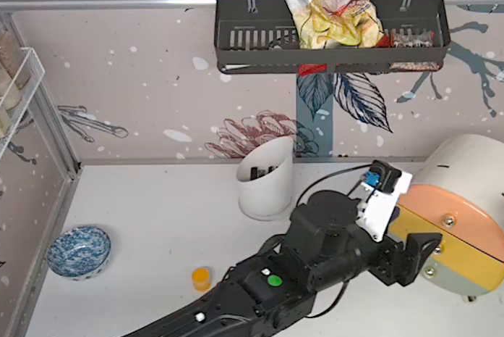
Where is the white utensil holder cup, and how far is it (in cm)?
(265, 169), 110.8 cm
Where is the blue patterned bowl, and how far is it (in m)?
(80, 252), 1.048 m
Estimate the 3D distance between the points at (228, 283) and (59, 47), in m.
0.755
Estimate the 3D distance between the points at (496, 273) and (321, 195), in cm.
42.2
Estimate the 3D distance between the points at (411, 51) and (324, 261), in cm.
49.5
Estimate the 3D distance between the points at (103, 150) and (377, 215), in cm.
83.7
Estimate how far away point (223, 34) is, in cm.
94.7
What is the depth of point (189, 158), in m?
1.264
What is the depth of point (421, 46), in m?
0.903
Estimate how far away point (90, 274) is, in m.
0.983
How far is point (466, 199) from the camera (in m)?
0.828
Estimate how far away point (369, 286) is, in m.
0.673
